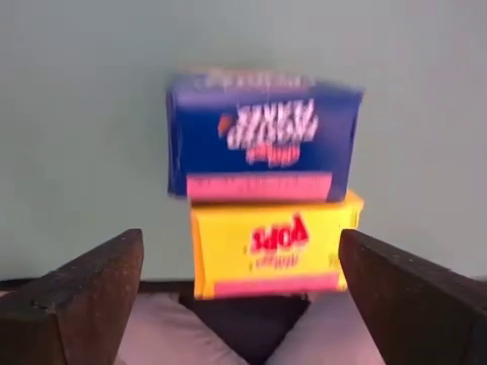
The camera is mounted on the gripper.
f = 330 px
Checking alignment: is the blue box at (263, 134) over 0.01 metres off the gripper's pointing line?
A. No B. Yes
B

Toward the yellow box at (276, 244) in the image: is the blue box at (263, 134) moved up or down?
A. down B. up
A

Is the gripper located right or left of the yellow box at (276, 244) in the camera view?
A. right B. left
B

